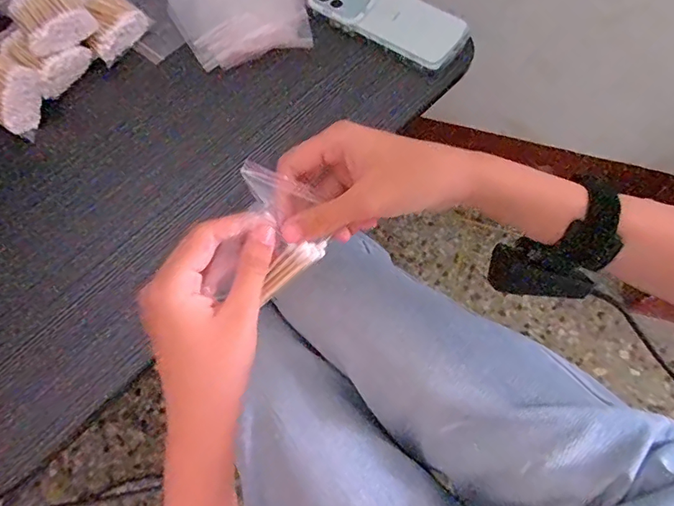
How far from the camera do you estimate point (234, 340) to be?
0.266 meters

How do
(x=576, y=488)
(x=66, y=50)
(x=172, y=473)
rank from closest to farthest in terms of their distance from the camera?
1. (x=172, y=473)
2. (x=576, y=488)
3. (x=66, y=50)

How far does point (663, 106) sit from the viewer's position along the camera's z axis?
63.9cm

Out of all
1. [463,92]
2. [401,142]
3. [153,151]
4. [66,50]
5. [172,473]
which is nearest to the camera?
[172,473]

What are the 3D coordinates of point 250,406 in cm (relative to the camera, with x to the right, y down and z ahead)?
(-6.7, 11.9, 38.4)

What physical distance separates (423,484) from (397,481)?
23 millimetres

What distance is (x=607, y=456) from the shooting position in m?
0.354

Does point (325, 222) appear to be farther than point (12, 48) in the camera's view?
No

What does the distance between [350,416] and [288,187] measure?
8.23 inches

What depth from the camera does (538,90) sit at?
719mm

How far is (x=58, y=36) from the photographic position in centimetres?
44.6

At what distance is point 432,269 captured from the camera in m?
0.900

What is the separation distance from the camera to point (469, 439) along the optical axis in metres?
0.381

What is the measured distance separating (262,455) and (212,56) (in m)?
0.371

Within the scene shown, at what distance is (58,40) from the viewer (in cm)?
44.7

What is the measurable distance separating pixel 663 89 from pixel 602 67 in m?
0.084

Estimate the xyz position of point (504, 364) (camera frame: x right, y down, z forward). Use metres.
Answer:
(0.135, 0.089, 0.384)

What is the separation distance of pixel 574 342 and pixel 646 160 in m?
0.329

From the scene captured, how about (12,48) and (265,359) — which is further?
(12,48)

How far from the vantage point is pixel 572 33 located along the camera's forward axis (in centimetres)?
61.3

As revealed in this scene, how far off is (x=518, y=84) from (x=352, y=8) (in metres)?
0.361

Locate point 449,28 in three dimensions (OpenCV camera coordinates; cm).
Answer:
(11.4, -22.8, 47.1)

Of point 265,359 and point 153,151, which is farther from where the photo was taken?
point 153,151
